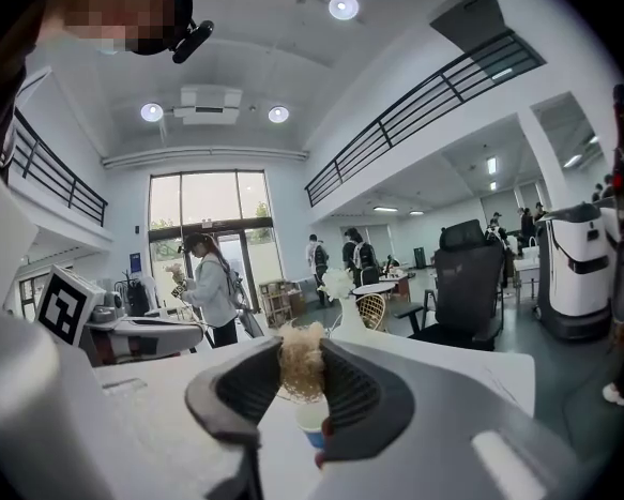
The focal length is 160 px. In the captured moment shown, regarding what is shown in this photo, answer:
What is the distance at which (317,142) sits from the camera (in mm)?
4386

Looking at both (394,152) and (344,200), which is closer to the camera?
(394,152)

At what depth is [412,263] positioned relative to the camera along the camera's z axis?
6.400 m

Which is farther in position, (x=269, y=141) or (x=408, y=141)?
(x=269, y=141)

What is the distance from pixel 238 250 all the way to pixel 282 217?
60.54 inches

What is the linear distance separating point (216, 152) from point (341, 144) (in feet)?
11.029

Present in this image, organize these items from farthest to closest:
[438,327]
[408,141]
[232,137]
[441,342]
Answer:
[232,137] → [408,141] → [438,327] → [441,342]

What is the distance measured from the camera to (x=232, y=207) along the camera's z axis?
4.197 metres

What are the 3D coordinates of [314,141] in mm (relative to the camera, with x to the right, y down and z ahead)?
(92, -3339, 4502)

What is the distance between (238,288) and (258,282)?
293.5cm

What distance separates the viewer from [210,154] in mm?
3683

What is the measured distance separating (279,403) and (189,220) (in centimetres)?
473.4

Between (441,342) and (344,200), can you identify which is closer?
(441,342)

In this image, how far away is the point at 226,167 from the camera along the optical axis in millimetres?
4185

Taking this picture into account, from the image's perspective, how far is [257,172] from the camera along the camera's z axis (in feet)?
15.368

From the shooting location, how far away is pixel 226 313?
122.7 centimetres

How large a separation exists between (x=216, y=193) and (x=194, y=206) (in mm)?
725

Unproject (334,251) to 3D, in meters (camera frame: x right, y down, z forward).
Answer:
(0.725, 0.033, 5.171)

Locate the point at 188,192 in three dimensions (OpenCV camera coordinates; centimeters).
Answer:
(-339.5, -165.9, 369.4)

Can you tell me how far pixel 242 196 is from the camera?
4.367 metres

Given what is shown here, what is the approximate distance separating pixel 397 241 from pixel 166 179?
8328mm

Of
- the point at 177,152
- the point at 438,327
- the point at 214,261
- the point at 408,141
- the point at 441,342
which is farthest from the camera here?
the point at 177,152

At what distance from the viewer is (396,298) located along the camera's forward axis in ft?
9.488
